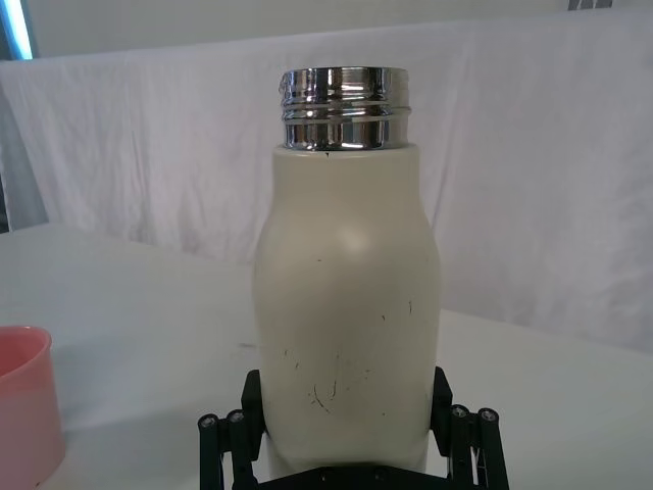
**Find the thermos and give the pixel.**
(345, 307)

